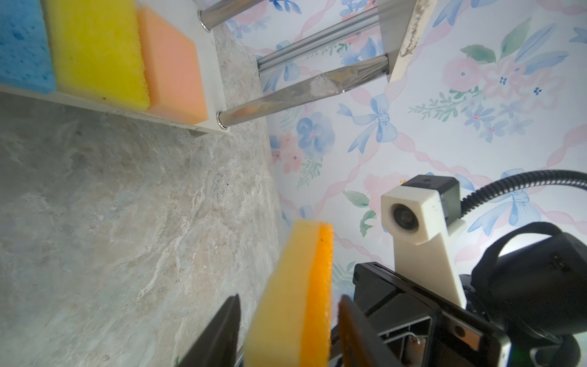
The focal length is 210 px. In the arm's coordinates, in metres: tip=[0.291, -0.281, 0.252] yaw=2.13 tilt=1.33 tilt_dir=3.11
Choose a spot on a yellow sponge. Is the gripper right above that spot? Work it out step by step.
Yellow sponge: at (94, 41)
Spot straight below the gripper: (31, 307)
Offset right in the image ≈ -0.068 m (measured in the arm's xy plane; from this camera angle, the point appears right of the landing spot)
Offset up in the image ≈ 0.191 m
Image right, in the arm's axes = (cos(yaw), sin(yaw)) = (cos(2.13), sin(2.13)) = (-0.531, 0.848)
Image up, in the arm's axes = (-sin(yaw), cos(yaw)) = (-0.848, -0.531)
Move = offset right × image right + offset up × image up = -0.068 × (-0.531, 0.848) + 0.191 × (-0.848, -0.531) = (-0.126, -0.159) m
Target = tip + move = (0.291, -0.281) + (-0.126, -0.159) = (0.165, -0.440) m
Length of the move = √((-0.126)² + (-0.159)²) = 0.203 m
Lined up (within 0.02 m)? 0.203 ≥ 0.02, so no
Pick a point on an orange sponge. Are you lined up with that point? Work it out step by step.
Orange sponge: at (170, 55)
Spot straight below the gripper: (31, 307)
Offset right in the image ≈ -0.017 m (measured in the arm's xy plane; from this camera angle, the point appears right of the landing spot)
Offset up in the image ≈ 0.241 m
Image right, in the arm's axes = (cos(yaw), sin(yaw)) = (cos(2.13), sin(2.13)) = (-0.531, 0.848)
Image up, in the arm's axes = (-sin(yaw), cos(yaw)) = (-0.848, -0.531)
Move = offset right × image right + offset up × image up = -0.017 × (-0.531, 0.848) + 0.241 × (-0.848, -0.531) = (-0.195, -0.142) m
Target = tip + move = (0.291, -0.281) + (-0.195, -0.142) = (0.096, -0.423) m
Length of the move = √((-0.195)² + (-0.142)²) = 0.241 m
Lined up (within 0.02 m)? 0.241 ≥ 0.02, so no
